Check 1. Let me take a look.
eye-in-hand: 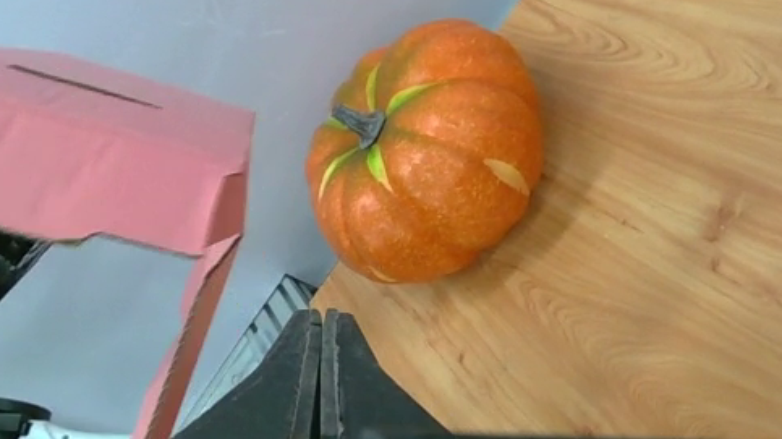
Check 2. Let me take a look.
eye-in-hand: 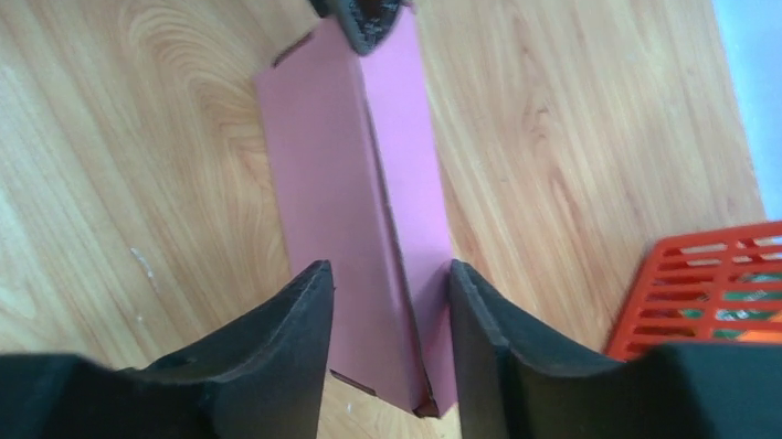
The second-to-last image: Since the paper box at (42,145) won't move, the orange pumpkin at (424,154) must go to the left in the image to meet it.
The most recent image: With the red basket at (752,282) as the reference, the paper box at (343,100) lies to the left in the picture.
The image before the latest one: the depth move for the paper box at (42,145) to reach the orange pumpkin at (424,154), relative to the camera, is farther
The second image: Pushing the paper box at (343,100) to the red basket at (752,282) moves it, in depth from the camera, farther
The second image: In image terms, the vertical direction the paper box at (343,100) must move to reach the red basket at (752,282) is down.
